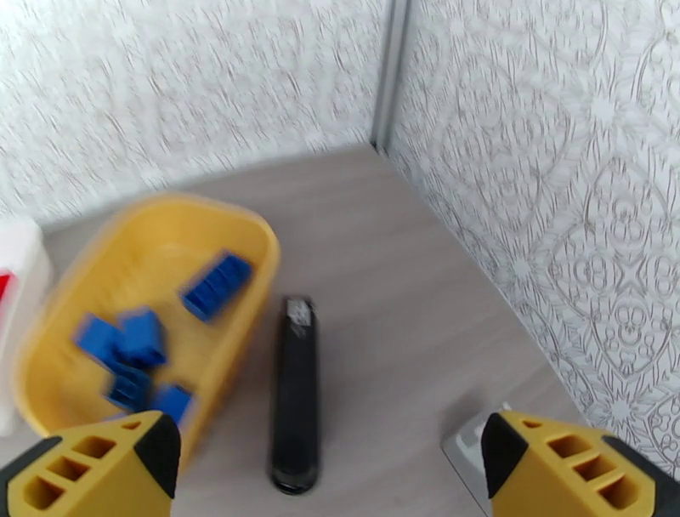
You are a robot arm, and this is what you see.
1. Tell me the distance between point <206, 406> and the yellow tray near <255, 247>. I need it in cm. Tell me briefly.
That's roughly 15.0 centimeters.
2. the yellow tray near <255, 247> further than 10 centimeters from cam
Yes.
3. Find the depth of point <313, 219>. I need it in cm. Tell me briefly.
The depth is 40.4 centimeters.
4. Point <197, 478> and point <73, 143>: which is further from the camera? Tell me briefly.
My answer is point <73, 143>.
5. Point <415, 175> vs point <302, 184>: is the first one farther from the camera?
Yes.
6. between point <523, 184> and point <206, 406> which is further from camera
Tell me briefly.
Point <523, 184> is further away.
